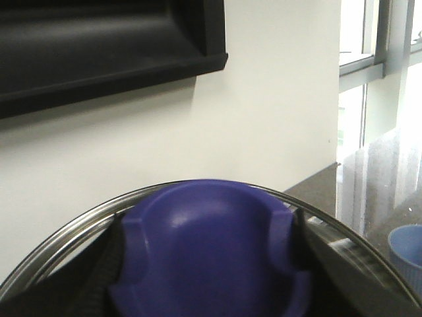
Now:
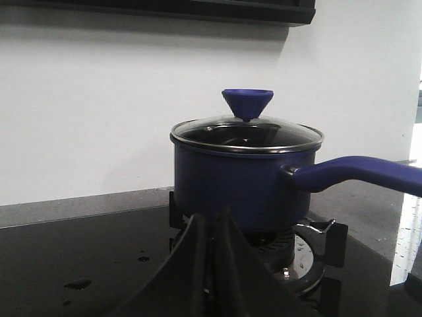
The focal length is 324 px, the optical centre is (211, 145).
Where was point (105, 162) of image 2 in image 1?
out of view
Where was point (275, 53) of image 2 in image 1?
[186, 101]
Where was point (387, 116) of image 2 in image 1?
[312, 128]
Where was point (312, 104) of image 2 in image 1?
[239, 144]
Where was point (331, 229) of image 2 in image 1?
out of view
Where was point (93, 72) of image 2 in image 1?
out of view
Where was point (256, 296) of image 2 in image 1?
on the gripper
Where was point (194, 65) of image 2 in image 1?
[82, 150]
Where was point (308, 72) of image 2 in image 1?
[228, 112]
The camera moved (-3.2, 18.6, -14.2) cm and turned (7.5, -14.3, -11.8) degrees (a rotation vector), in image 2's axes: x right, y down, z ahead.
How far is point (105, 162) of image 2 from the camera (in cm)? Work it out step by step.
Same point in image 1: out of view, so can't triangulate
Estimated depth ~ 57.8 cm
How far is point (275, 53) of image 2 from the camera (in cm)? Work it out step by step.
Same point in image 1: (186, 101)
Lens distortion: small
With the camera's turn undone = (186, 101) rotated by (-7.5, 14.3, 11.8) degrees = (272, 147)
Disparity in y = 147 - 53 = 94 px
Pixels from centre = 147 - 145 = 2 px
Depth = (focal length * move down - pixels from centre * move ahead) / disparity = (324 * 18.6 - 2 * (-14.2)) / 94 = (6026.4 - (-28.4)) / 94 = 6054.8 / 94 = 64.4 cm
